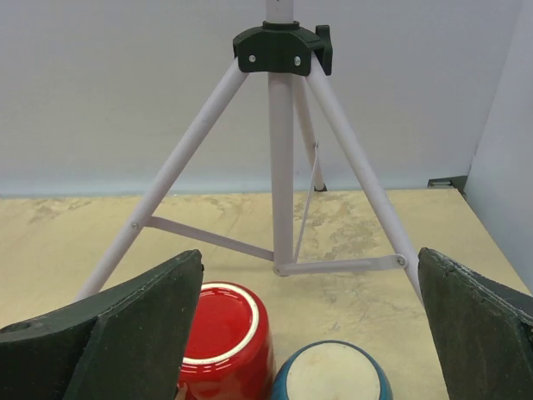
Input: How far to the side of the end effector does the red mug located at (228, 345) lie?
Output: Left 53 mm.
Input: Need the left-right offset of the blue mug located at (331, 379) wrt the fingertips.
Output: Right 15 mm.
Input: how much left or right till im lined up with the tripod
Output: Left 22 mm.
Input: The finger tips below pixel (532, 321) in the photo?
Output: No.
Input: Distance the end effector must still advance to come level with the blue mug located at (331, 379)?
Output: Approx. 7 mm.
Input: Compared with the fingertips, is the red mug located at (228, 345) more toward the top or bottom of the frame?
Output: Bottom.
